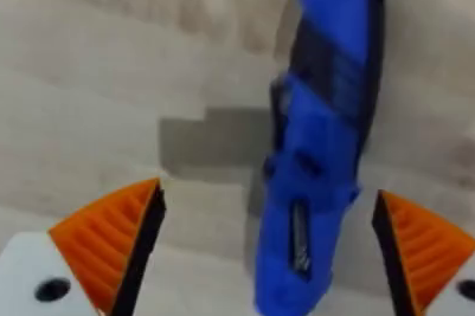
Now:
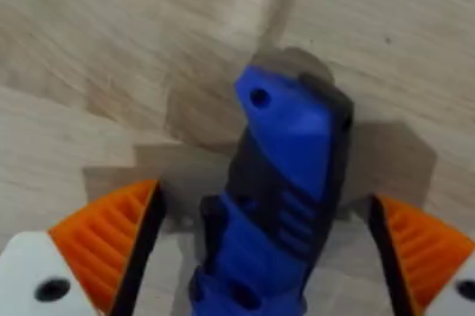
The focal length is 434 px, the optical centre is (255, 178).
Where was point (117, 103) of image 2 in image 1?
[202, 21]
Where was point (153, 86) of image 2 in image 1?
[228, 4]
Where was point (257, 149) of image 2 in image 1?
[312, 29]
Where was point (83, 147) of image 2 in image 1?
[176, 60]
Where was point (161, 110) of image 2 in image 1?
[235, 23]
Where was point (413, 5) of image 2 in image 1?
out of view
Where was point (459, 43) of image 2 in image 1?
out of view
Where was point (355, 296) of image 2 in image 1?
[404, 184]
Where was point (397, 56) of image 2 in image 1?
out of view
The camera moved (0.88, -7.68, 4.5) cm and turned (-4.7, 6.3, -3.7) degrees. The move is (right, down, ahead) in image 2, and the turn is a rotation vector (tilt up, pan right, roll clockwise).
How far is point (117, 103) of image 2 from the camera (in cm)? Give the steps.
Same point in image 1: (202, 21)
Lens distortion: small
Corrected for the turn = (202, 21) rotated by (4.7, -6.3, 3.7) degrees = (162, -29)
Disparity in y = -29 − 103 = -132 px
Pixels from centre = -29 − 178 = -207 px
Depth = (focal length × move down − pixels from centre × move ahead) / disparity = (434 × (-7.68) − (-207) × 4.5) / (-132) = (-3333.12 − (-931.5)) / (-132) = -2401.62 / (-132) = 18.2 cm
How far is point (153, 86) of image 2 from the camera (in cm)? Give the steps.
Same point in image 1: (228, 4)
Lens distortion: small
Corrected for the turn = (228, 4) rotated by (4.7, -6.3, 3.7) degrees = (191, -44)
Disparity in y = -44 − 86 = -130 px
Pixels from centre = -44 − 178 = -222 px
Depth = (focal length × move down − pixels from centre × move ahead) / disparity = (434 × (-7.68) − (-222) × 4.5) / (-130) = (-3333.12 − (-999)) / (-130) = -2334.12 / (-130) = 18.0 cm
